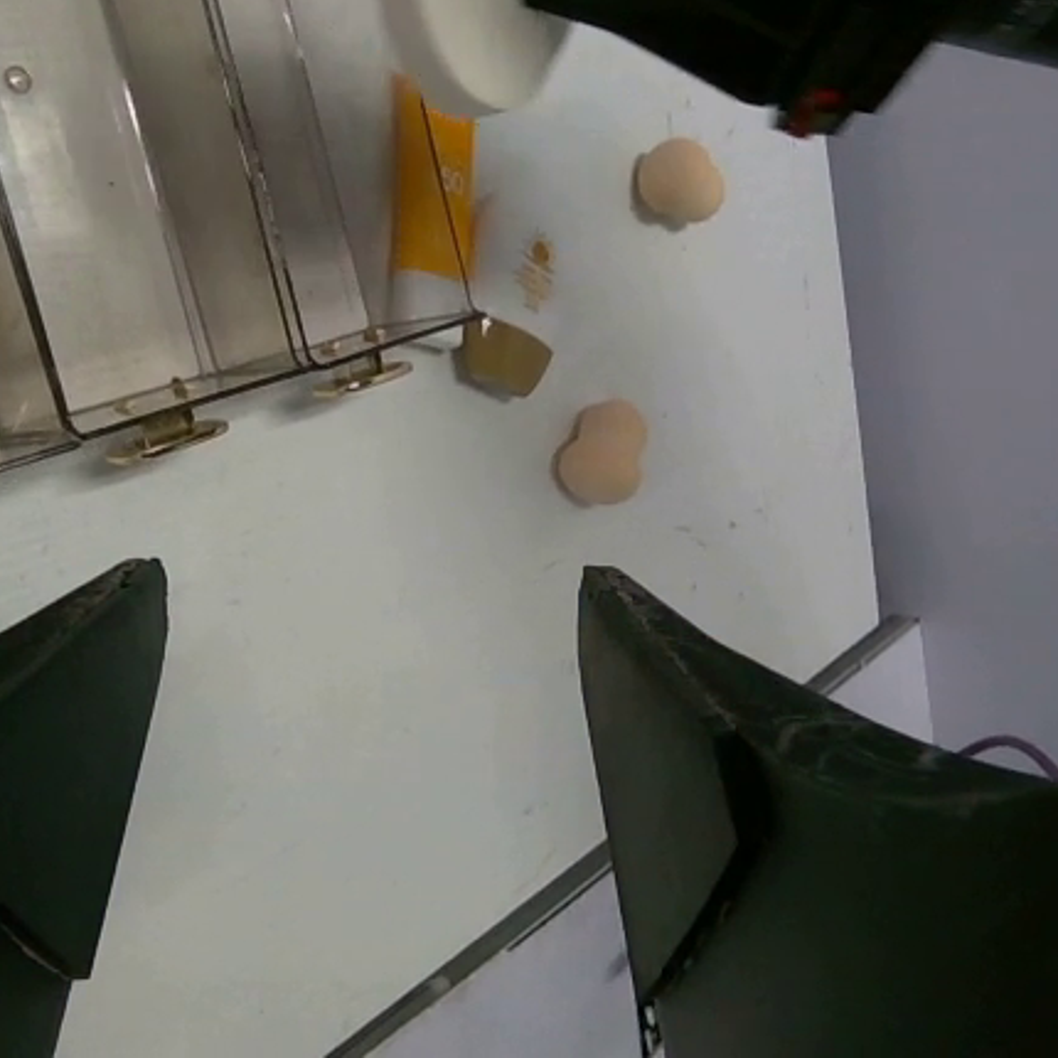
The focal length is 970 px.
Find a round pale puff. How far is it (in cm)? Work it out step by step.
Location: (680, 185)
Opposite edges: (657, 145), (700, 220)
Apparent size = √((700 - 657)² + (220 - 145)²) = 86 px
True size ≈ 4.6 cm
Distance = focal length × true size / apparent size = 970 × 4.6 / 86 = 51.9 cm
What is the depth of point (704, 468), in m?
0.569
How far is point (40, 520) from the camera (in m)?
0.318
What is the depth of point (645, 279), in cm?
52.9
